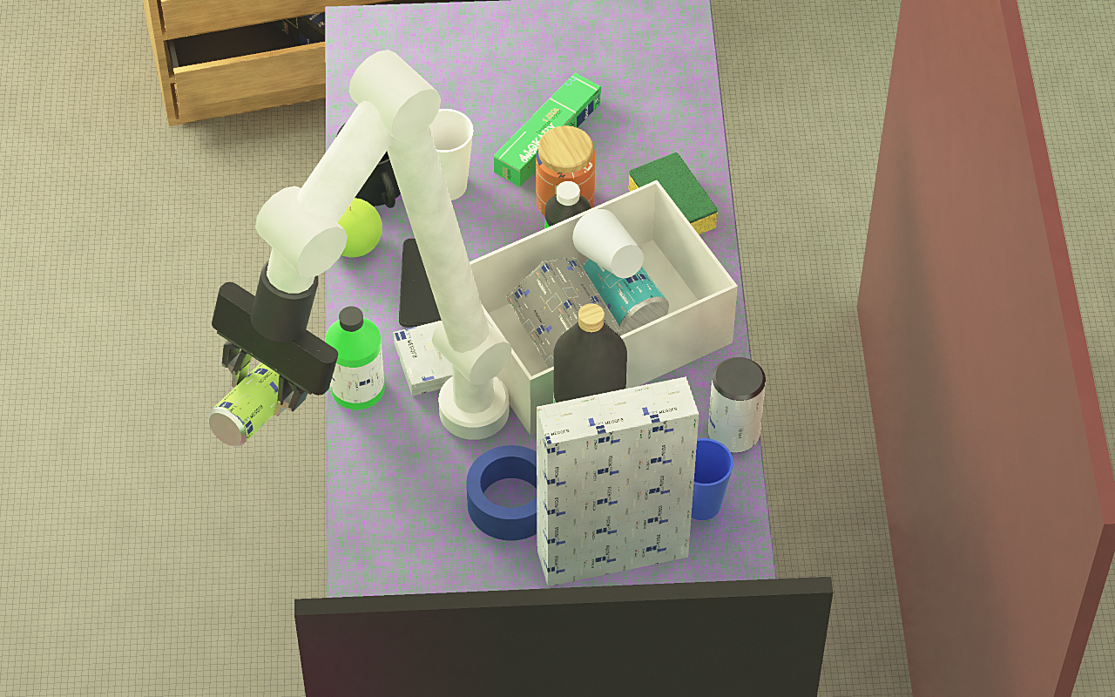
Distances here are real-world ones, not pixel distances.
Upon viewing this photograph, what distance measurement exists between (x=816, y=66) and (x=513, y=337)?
1504mm

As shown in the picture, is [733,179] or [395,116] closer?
[395,116]

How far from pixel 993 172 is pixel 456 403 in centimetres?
72.7

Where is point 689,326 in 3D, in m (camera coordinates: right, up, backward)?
(0.167, 0.028, -3.548)

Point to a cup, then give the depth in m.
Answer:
(453, 148), 3.767 m

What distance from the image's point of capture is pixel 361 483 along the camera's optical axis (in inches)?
137.83

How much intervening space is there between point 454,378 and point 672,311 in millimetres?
340

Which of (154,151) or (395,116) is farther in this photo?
(154,151)

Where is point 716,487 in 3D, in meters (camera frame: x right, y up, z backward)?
(0.193, -0.169, -3.398)

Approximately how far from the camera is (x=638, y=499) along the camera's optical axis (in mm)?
3304

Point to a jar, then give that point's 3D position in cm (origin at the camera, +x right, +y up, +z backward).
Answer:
(564,164), at (1.0, 24.1, -365.6)

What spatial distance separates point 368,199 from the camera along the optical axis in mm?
3755

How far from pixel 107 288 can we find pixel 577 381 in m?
1.562

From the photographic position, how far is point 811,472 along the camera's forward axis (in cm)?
444.3

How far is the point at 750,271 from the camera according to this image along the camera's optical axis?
4.684 meters

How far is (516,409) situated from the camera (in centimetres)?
355.4

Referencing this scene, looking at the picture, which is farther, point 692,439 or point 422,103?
point 692,439

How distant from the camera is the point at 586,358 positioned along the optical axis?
329.3 cm

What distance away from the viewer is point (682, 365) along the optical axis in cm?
361.0
